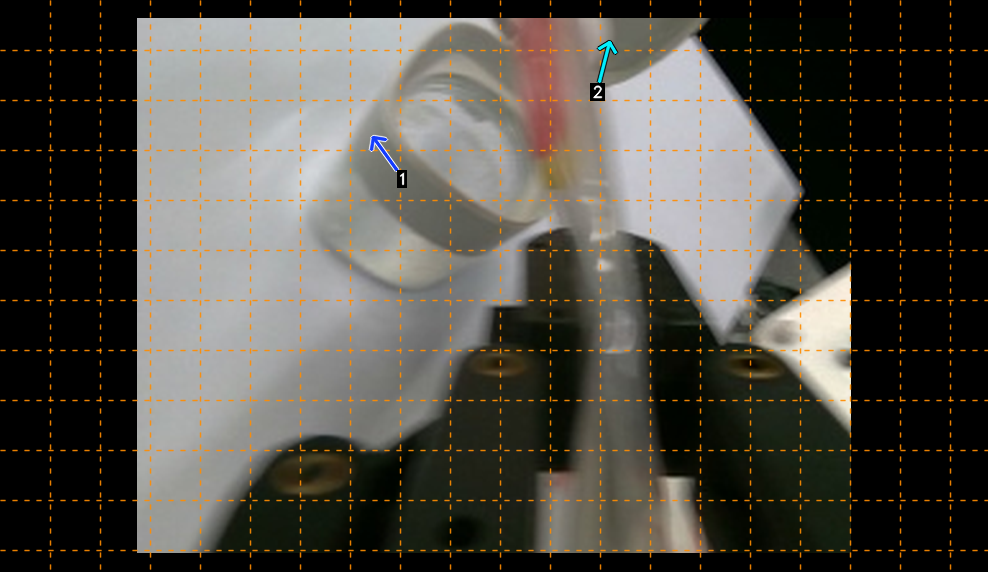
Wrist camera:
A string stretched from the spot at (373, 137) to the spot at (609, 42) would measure 10 cm.
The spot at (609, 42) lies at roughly 21 cm from the camera.
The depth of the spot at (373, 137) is 19 cm.
